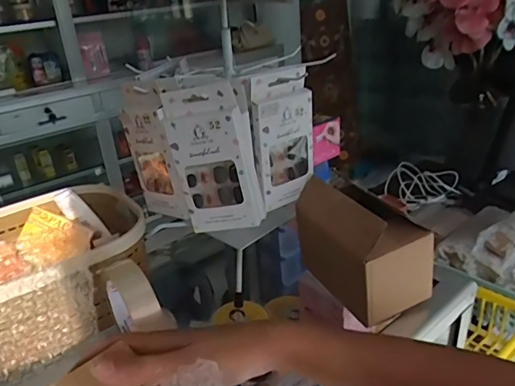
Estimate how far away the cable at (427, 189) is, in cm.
121.7
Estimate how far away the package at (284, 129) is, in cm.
49.0
